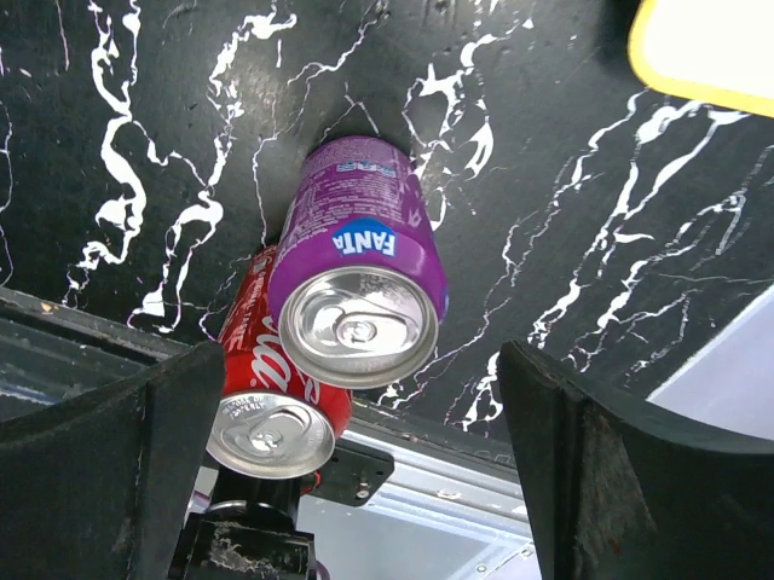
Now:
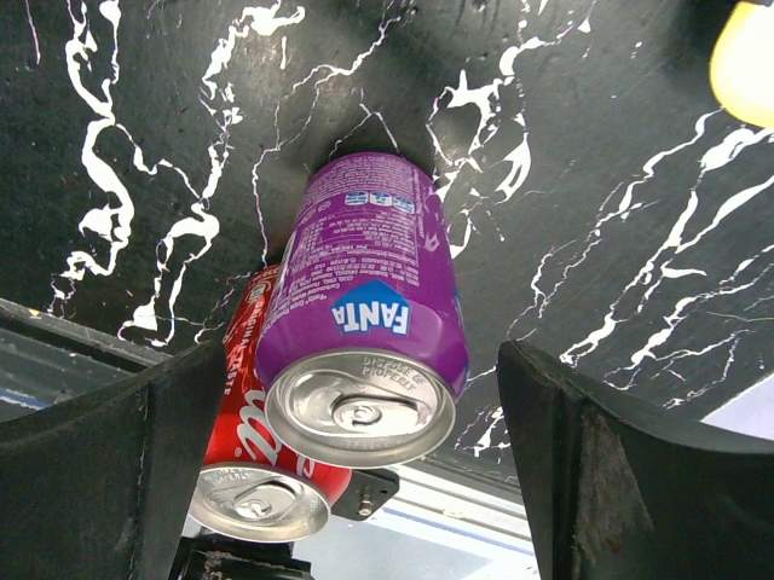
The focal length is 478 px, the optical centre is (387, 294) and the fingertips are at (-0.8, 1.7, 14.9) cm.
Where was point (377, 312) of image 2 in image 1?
[369, 238]
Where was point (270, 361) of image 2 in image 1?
[282, 288]
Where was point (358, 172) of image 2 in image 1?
[346, 149]
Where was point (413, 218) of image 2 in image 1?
[394, 180]
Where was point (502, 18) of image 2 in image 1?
[460, 19]
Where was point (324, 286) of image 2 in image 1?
[325, 223]
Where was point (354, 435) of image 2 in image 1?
[354, 355]
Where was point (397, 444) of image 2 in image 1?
[391, 365]
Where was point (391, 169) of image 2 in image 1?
[374, 147]
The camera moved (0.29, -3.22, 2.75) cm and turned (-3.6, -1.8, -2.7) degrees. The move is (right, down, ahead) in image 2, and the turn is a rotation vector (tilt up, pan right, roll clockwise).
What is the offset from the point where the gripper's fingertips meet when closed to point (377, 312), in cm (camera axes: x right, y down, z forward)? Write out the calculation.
In image 1: (369, 238)
Lens distortion: small
Without the rotation = (369, 238) rotated by (3.6, 1.8, 2.7) degrees = (387, 207)
Parallax in y = 207 − 312 = -105 px
Pixels from centre = 207 − 294 = -87 px
Depth = (focal length × move down − pixels from centre × move ahead) / parallax = (478 × (-3.22) − (-87) × 2.75) / (-105) = (-1539.16 − (-239.25)) / (-105) = -1299.91 / (-105) = 12.4 cm
Right of the camera = (x − centre x) × depth / focal length = (377 − 387) × 12.4 / 478 = -0.3 cm
Down from the camera = (y − centre y) × depth / focal length = (312 − 294) × 12.4 / 478 = 0.5 cm
From the fingertips = (right, down, depth) − fingertips = (-0.3, 0.5, 12.4) − (-0.8, 1.7, 14.9) = (0.5, -1.2, -2.5) cm
Would closing now pinch that exact spot? no
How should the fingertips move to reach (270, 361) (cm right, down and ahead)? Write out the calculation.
In image 1: (282, 288)
Lens distortion: small
Without the rotation = (282, 288) rotated by (3.6, 1.8, 2.7) degrees = (298, 253)
Parallax in y = 253 − 361 = -108 px
Pixels from centre = 253 − 294 = -41 px
Depth = (focal length × move down − pixels from centre × move ahead) / parallax = (478 × (-3.22) − (-41) × 2.75) / (-108) = (-1539.16 − (-112.75)) / (-108) = -1426.41 / (-108) = 13.2 cm
Right of the camera = (x − centre x) × depth / focal length = (270 − 387) × 13.2 / 478 = -3.2 cm
Down from the camera = (y − centre y) × depth / focal length = (361 − 294) × 13.2 / 478 = 1.9 cm
From the fingertips = (right, down, depth) − fingertips = (-3.2, 1.9, 13.2) − (-0.8, 1.7, 14.9) = (-2.4, 0.2, -1.7) cm
Would closing now pinch that exact spot? maybe
